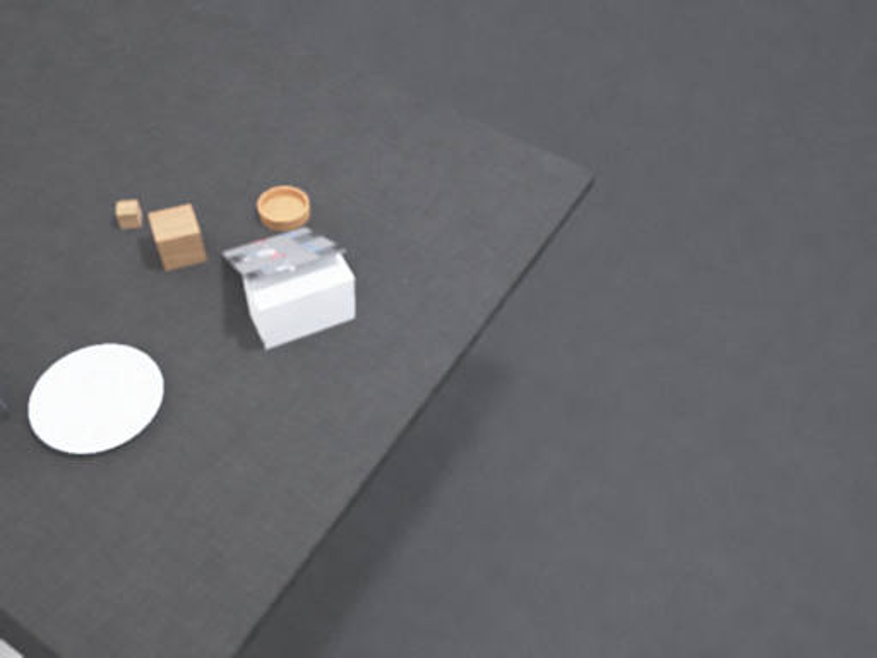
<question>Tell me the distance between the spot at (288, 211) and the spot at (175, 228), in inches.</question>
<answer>6.4</answer>
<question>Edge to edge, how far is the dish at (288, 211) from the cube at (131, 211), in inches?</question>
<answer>6.2</answer>
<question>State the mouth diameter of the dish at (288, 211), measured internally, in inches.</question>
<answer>2.5</answer>
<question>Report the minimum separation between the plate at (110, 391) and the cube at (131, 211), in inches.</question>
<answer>8.1</answer>
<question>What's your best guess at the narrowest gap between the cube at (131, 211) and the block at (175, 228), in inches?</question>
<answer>1.6</answer>
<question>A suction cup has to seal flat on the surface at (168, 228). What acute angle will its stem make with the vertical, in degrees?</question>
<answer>1</answer>
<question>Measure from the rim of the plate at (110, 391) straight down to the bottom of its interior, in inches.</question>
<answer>0.3</answer>
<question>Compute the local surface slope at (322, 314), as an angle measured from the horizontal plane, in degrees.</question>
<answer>90</answer>
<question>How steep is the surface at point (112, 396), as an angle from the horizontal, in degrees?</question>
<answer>0</answer>
